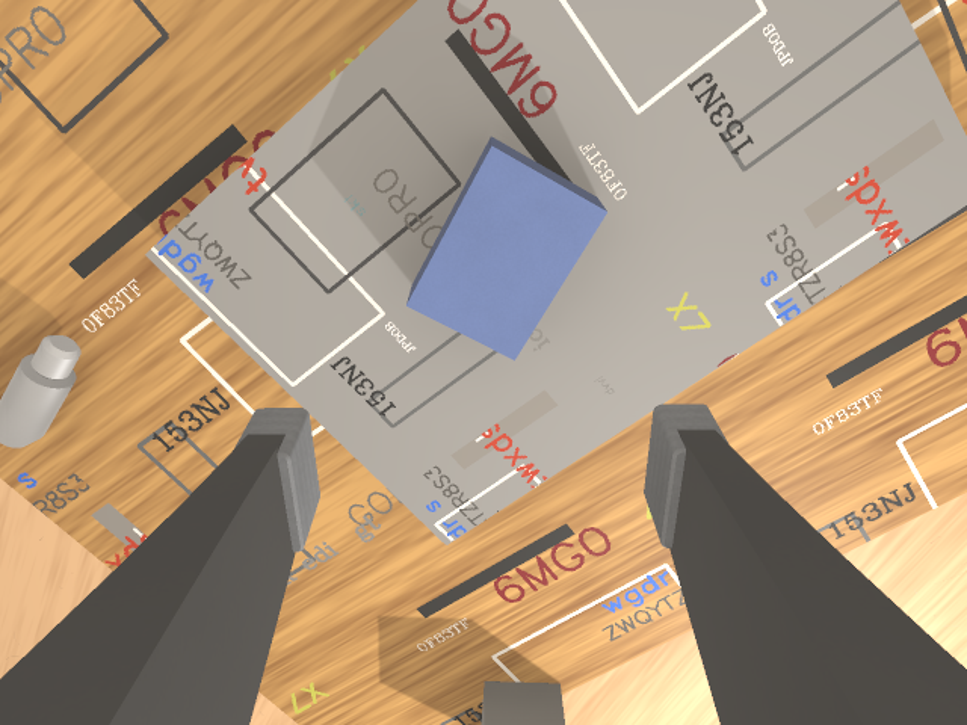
Query: Could you estimate how far the block @ 505,249 is from the fingertips of the gripper? Use centimeters.
Result: The Euclidean distance from the gripper fingertips to the block @ 505,249 is 9.8 centimeters.
Query: How far would the fingers have to move in a straight line to touch the plug? Use centimeters.
Result: The plug is located 20.8 centimeters from the end effector's fingertips.
Query: Before grasping the point at 715,234, what lateral and vertical alignment move is needed? Use centimeters.
Result: The lateral and vertical move bringing the gripper in line with the point at 715,234 is 7.7 centimeters right and 0.5 centimeters up.
Query: which way to nudge the arm for the point at 555,59, left or right
Result: Relative to the gripper, the point at 555,59 is on the right.
Query: Are the gripper fingertips closer than 30 centimeters to the book?
Result: Yes
Query: Is the gripper more to the left than the point at 594,44 is?
Result: Yes
